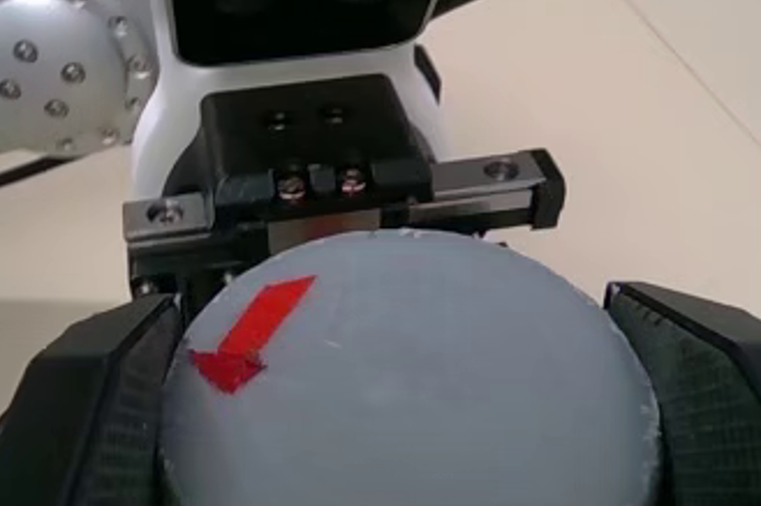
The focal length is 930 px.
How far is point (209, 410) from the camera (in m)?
0.086
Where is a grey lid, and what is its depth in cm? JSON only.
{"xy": [417, 502], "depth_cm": 7.7}
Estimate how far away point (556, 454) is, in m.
0.080
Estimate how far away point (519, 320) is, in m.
0.091
